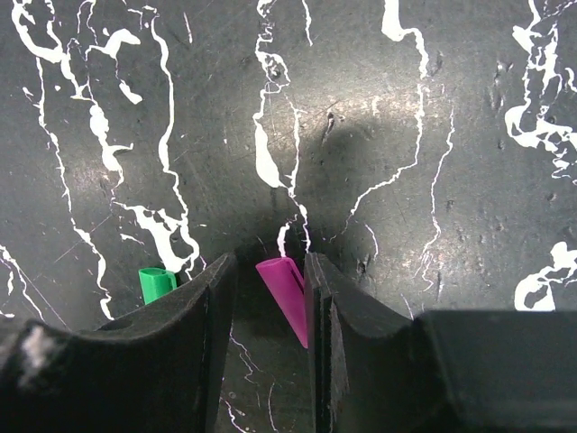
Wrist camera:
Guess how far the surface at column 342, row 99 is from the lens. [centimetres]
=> 13.9 centimetres
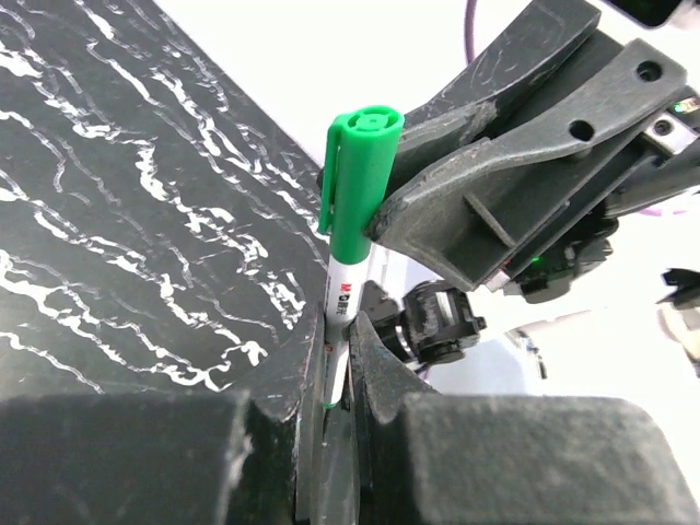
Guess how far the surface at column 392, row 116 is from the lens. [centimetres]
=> 9.3 centimetres
